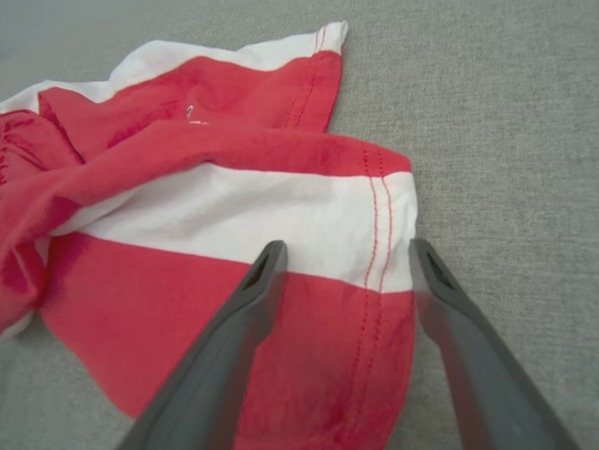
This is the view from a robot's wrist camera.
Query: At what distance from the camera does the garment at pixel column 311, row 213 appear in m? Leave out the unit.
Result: 0.116
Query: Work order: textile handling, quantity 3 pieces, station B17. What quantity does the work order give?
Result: The work order gives a quantity of 3 pieces.
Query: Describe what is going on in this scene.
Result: A red and white striped piece of fabric lies loosely folded on a plain grey surface. Two dark gripper fingers reach in from the bottom of the view, one on each side of the fabric's stitched edge.
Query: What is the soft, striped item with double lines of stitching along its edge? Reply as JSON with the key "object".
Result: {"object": "piece of fabric"}
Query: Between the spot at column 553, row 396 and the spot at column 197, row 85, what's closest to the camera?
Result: spot at column 553, row 396
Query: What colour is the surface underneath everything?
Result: The surface is grey.
